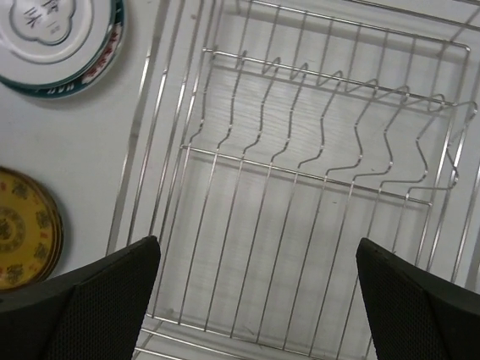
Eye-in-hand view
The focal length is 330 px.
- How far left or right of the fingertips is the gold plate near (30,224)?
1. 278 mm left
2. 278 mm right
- 1.
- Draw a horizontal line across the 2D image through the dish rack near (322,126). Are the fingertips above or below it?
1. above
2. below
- 2.
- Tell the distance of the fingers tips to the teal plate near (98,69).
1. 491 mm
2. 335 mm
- 2.
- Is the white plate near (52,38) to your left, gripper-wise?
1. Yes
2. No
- 1.
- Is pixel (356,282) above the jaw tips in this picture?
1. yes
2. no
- 2.
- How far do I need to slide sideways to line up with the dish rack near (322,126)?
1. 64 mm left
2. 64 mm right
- 2.
